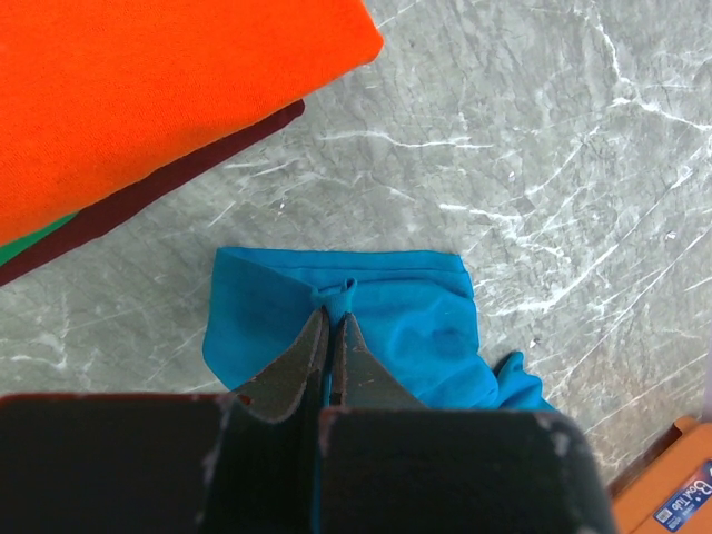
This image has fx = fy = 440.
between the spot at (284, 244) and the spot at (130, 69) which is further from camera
the spot at (284, 244)
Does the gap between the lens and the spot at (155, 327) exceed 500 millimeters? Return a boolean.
false
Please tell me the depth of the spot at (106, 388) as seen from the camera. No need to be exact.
250 millimeters
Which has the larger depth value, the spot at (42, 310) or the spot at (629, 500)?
the spot at (629, 500)
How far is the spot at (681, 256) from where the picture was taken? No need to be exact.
485 millimeters
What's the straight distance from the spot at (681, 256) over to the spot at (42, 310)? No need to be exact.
592 millimeters
